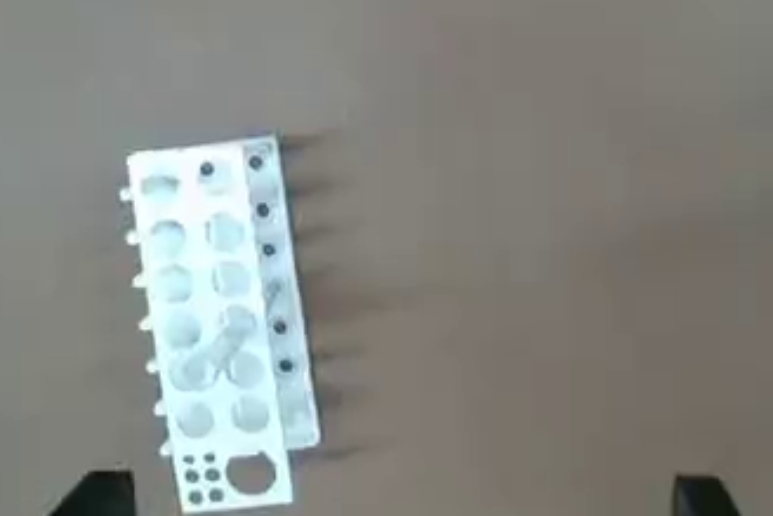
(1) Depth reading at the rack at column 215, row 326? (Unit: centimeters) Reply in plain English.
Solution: About 54.9 cm.
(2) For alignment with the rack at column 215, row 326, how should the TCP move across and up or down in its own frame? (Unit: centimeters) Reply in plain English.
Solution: You'd move 14.4 cm left and 7.9 cm down.
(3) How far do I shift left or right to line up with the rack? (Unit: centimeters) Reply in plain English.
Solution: Probably 14.4 cm left.
